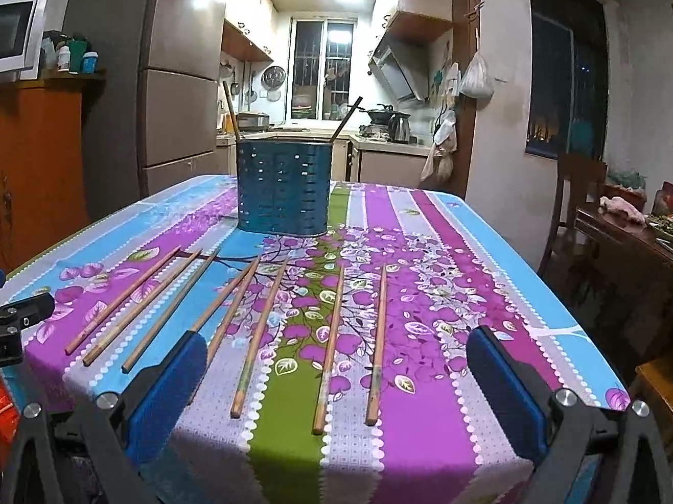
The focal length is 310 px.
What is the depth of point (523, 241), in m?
1.72
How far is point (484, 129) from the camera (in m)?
1.47
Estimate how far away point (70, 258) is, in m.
0.34
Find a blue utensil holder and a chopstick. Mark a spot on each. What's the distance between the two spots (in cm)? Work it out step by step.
Blue utensil holder: at (282, 177), depth: about 44.2 cm
Chopstick: at (339, 290), depth: about 32.8 cm
Gap in the image plane: about 16.8 cm
Depth gap = 44.2 - 32.8 = 11.4 cm
Distance = sqrt(gap in the image plane^2 + depth gap^2) = sqrt(16.8^2 + 11.4^2) = 20.3 cm
